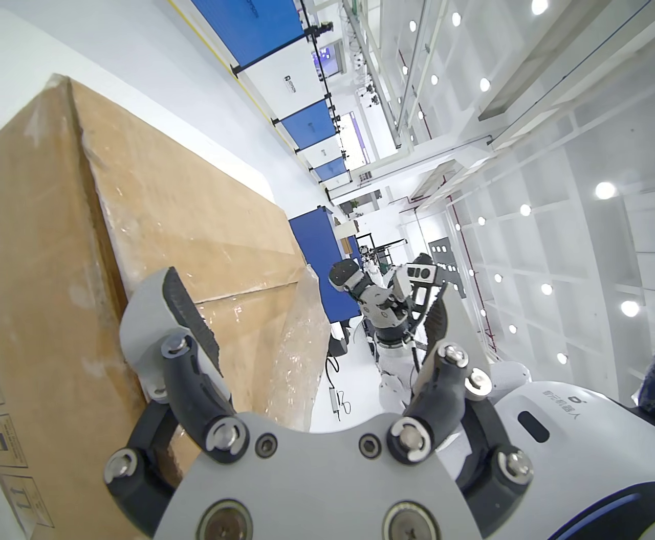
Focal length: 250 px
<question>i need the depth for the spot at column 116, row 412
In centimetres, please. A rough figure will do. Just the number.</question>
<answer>9</answer>
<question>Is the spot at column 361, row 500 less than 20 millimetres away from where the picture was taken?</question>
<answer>no</answer>
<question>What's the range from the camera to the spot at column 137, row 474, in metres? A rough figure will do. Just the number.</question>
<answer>0.06</answer>
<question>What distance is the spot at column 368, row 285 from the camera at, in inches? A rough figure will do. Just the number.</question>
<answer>17</answer>
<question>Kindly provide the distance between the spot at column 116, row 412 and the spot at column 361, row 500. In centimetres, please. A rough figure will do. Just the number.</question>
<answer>10</answer>
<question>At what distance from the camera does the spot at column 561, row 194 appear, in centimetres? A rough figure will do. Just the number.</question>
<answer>412</answer>
